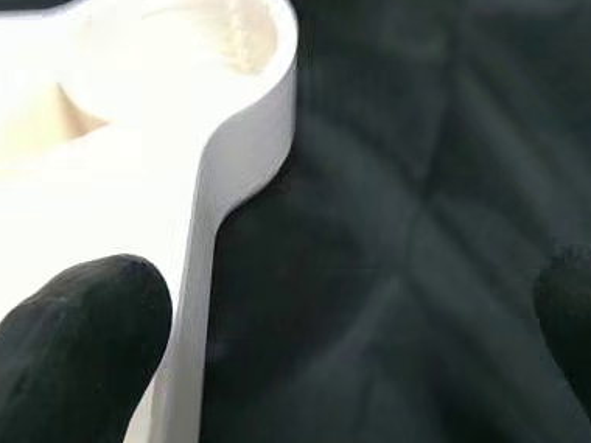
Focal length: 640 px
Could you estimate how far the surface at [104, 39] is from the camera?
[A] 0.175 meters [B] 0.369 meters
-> A
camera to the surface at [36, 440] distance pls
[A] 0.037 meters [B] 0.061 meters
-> B
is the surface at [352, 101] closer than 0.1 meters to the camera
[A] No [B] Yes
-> A
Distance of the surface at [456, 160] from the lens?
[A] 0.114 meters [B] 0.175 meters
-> B
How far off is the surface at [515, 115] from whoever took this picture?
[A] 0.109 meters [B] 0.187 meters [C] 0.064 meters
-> B
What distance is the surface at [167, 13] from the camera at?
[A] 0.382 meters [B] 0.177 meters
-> B
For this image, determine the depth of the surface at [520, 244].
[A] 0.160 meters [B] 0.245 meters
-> A
